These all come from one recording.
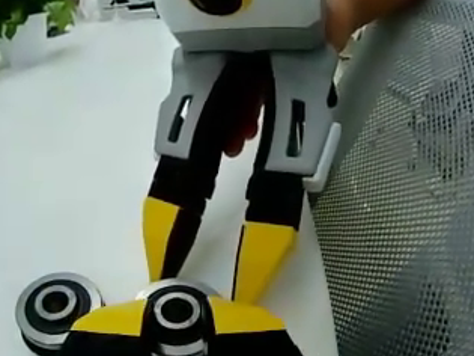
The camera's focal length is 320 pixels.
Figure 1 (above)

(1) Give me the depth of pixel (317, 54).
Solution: 145 mm
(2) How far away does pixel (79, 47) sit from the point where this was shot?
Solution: 799 mm
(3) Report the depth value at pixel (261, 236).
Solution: 132 mm
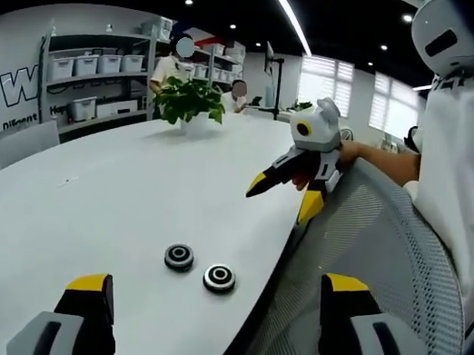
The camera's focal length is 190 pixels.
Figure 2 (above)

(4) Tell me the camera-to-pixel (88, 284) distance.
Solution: 69 mm
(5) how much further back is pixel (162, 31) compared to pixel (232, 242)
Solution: 1729 mm
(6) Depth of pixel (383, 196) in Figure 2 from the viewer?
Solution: 192 mm
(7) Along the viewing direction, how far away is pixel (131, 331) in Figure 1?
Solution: 83 mm
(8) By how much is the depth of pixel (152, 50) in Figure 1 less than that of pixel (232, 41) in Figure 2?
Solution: 3277 mm
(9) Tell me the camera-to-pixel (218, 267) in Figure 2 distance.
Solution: 244 mm
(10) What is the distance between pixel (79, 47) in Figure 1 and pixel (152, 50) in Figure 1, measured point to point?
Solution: 283 mm
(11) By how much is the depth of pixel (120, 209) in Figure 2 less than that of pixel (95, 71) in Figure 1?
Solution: 188 mm
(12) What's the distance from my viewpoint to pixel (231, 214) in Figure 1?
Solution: 214 mm
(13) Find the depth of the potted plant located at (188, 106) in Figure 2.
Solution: 843 mm
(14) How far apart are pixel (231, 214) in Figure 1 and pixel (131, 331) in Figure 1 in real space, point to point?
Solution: 135 mm
